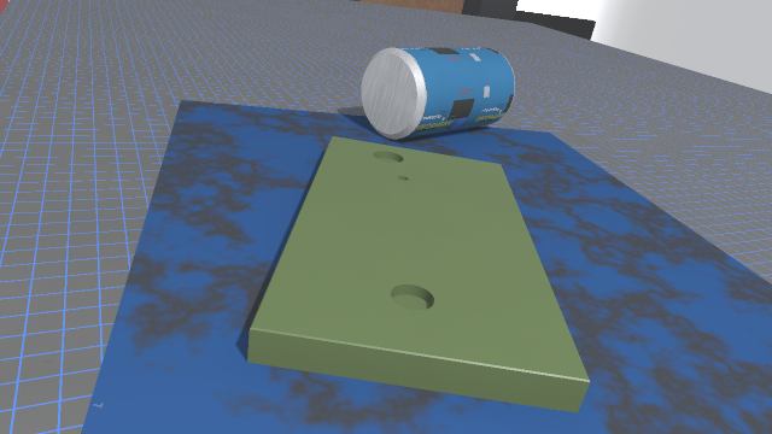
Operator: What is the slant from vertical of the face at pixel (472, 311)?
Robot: approx. 90°
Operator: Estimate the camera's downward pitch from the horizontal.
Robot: approx. 26°
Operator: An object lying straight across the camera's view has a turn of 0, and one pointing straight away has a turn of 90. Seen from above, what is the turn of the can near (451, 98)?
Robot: approx. 44°
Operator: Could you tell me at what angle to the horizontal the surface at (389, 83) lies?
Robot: approx. 90°
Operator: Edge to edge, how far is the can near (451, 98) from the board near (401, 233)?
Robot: approx. 1.6 inches
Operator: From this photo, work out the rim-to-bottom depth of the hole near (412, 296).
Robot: approx. 0.2 inches
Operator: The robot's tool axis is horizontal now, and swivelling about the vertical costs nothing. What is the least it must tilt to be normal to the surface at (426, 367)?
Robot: approx. 0°
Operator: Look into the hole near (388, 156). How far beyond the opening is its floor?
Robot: approx. 0.2 inches
